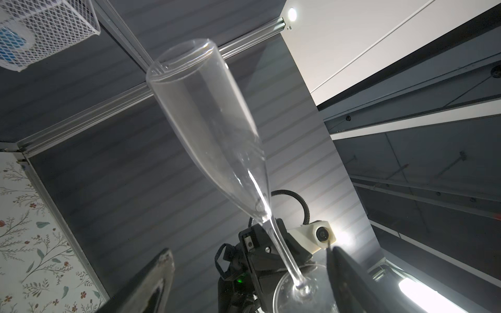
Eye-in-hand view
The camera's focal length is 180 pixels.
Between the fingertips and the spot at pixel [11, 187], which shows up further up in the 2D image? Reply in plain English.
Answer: The spot at pixel [11, 187] is further up in the 2D image.
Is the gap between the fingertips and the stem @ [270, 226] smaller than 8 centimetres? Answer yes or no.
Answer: yes
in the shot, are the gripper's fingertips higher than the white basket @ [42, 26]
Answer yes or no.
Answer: No.
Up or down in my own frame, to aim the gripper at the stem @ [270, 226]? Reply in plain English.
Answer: In the gripper's own frame, pointing straight at the stem @ [270, 226] requires the gripper to move down.
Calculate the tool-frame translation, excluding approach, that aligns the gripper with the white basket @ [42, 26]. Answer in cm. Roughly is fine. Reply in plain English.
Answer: The sideways and vertical offset from the gripper's axis to the white basket @ [42, 26] is 23 centimetres to the left and 12 centimetres up.
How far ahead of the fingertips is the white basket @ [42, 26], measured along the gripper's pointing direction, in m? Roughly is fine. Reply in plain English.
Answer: The approach-axis offset between the TCP and the white basket @ [42, 26] is 0.18 metres.
